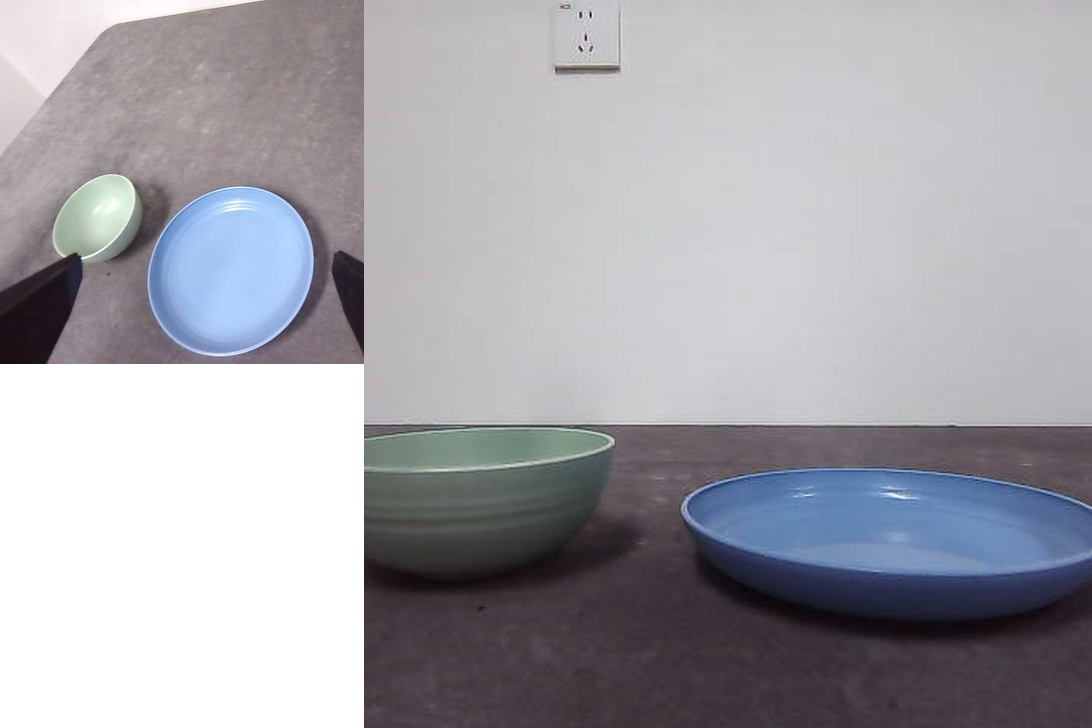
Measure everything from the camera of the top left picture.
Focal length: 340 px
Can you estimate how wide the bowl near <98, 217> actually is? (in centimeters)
13.7
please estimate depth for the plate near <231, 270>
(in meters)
0.405
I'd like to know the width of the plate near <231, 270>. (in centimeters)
19.8
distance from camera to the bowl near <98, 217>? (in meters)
0.553
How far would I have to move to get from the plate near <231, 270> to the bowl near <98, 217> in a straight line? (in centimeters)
25.6
